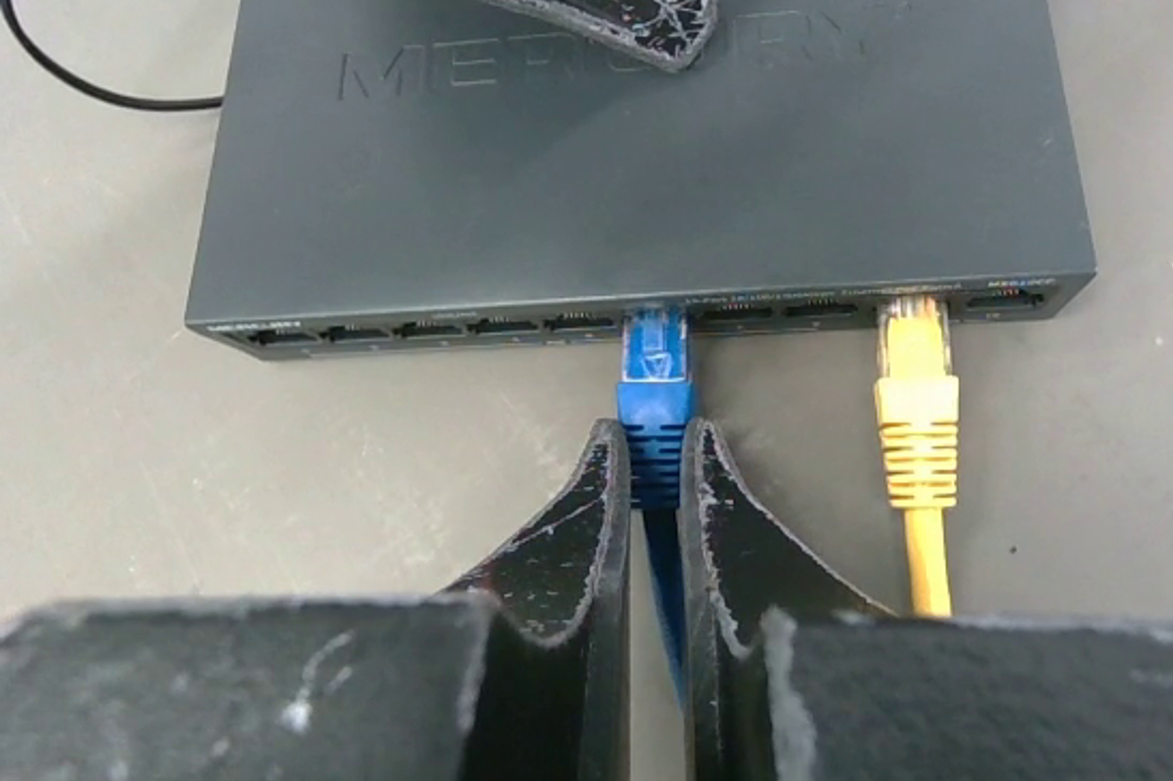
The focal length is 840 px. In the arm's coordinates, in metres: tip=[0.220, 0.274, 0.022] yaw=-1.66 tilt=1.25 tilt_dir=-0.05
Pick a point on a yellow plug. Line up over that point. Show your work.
Yellow plug: pixel (916, 389)
Where the gripper would land: (671, 453)
Offset right in the image ≈ 0.043 m
Offset up in the image ≈ 0.006 m
Image right, in the arm's axes = (cos(yaw), sin(yaw)) = (cos(-1.66), sin(-1.66)) = (-0.089, -0.996)
Image up, in the arm's axes = (-sin(yaw), cos(yaw)) = (0.996, -0.089)
Move = offset right · image right + offset up · image up = 0.043 · (-0.089, -0.996) + 0.006 · (0.996, -0.089) = (0.002, -0.043) m
New position = tip + move = (0.220, 0.274) + (0.002, -0.043) = (0.222, 0.231) m
Distance to move = √(0.002² + (-0.043)²) = 0.043 m
Already lined up (within 0.02 m)? 0.043 ≥ 0.02, so no
